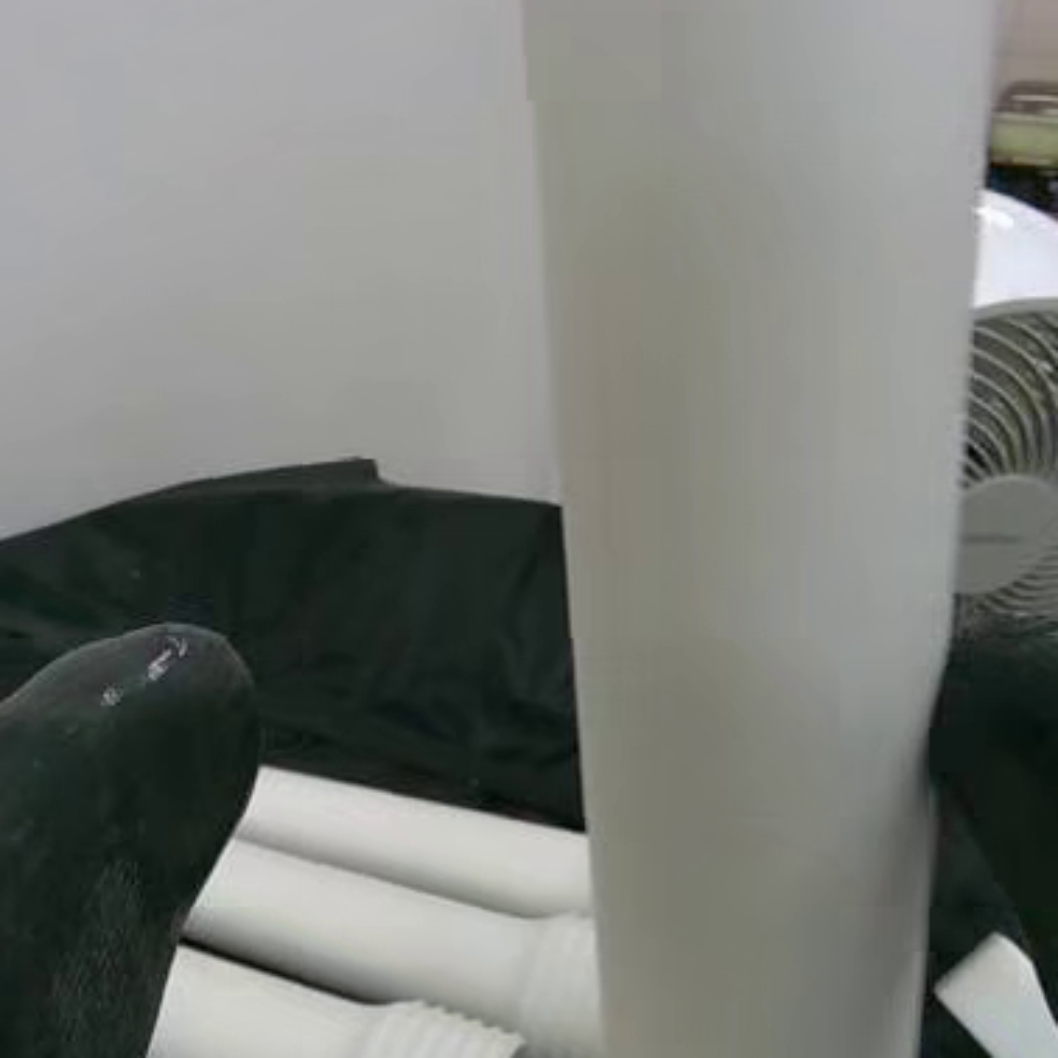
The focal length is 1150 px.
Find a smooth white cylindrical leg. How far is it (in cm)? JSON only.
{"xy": [757, 90], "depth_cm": 6.9}
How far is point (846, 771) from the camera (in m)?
0.087
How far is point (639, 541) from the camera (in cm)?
8.3
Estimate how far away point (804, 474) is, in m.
0.078
